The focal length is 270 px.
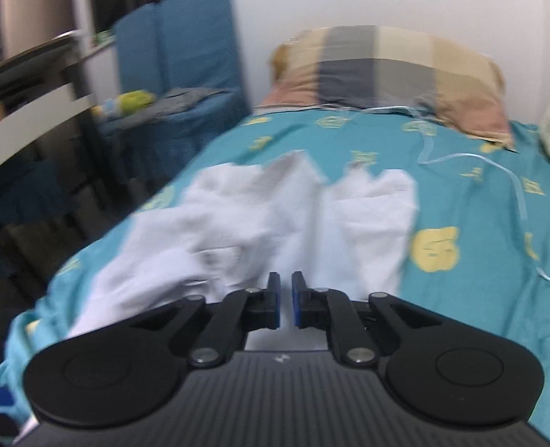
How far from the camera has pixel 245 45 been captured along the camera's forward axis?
95.1cm

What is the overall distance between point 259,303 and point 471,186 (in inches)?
15.65

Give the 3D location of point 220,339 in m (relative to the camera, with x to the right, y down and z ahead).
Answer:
(-0.014, 0.031, 0.065)

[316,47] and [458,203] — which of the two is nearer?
[458,203]

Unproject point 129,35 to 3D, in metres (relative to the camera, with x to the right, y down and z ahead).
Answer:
(-0.726, -0.908, 0.919)

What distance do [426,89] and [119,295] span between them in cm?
76.9

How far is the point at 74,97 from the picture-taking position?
1.515 feet

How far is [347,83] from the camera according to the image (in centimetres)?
63.2

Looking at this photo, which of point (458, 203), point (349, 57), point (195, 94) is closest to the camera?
point (458, 203)

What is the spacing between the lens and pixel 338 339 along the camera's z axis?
63 mm

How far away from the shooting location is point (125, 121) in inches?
31.46

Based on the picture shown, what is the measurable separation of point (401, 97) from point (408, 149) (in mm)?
258

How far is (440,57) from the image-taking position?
555mm

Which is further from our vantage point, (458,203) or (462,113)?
(462,113)

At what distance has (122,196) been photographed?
0.70m

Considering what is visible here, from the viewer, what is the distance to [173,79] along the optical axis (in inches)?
40.58

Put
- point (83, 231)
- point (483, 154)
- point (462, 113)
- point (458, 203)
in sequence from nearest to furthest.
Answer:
point (458, 203) < point (483, 154) < point (462, 113) < point (83, 231)

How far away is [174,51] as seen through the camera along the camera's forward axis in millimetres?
953

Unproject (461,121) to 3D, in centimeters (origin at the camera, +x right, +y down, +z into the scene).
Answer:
(46.6, -25.4, 51.6)

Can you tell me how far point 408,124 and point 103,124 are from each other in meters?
1.13

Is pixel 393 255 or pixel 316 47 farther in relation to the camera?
pixel 316 47

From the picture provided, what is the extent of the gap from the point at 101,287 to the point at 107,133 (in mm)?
907

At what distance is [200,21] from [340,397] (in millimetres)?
1262
